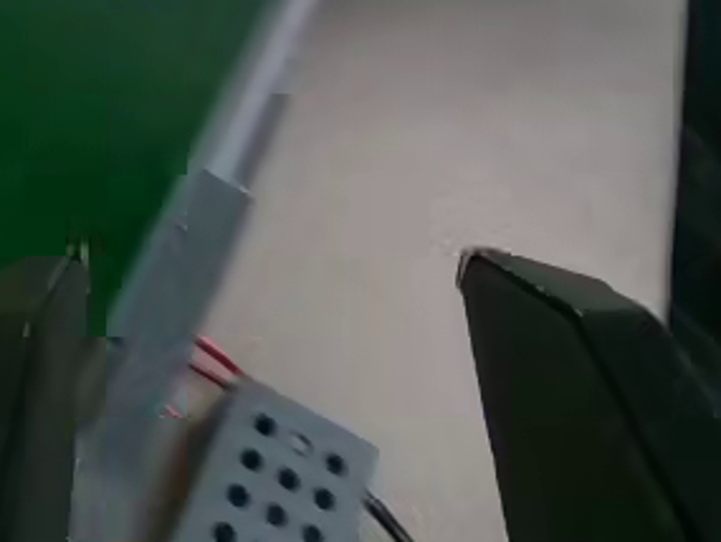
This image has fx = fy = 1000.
If I'm looking through this camera, how far away is the spot at pixel (676, 482)?
About 7.1 cm
which is deeper the spot at pixel (499, 135) or the spot at pixel (206, 520)
The spot at pixel (499, 135)
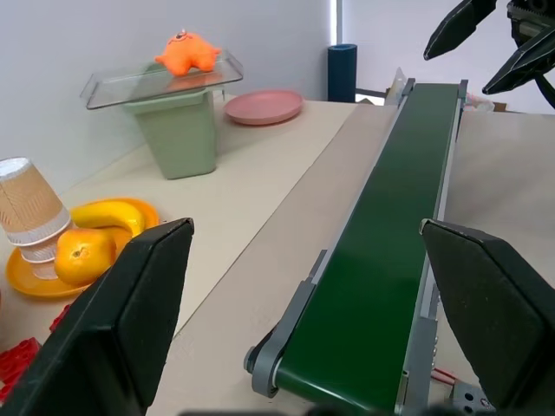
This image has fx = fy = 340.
If I'm looking through this camera, how far away is the spot at pixel (408, 190)?
About 39.1 cm
which is deeper the spot at pixel (264, 389) or the spot at pixel (158, 192)
The spot at pixel (158, 192)
